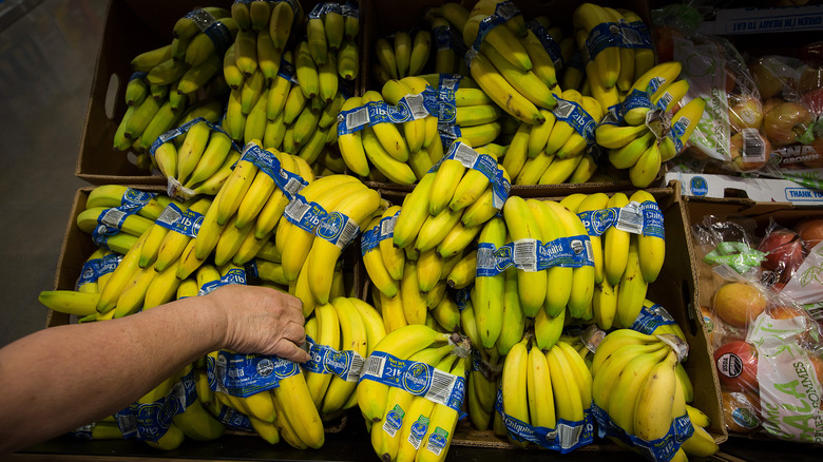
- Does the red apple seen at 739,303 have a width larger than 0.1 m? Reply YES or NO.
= NO
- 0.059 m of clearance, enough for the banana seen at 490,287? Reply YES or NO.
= YES
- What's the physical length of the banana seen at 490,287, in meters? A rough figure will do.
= 0.16
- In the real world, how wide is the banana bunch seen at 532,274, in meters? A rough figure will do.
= 0.14
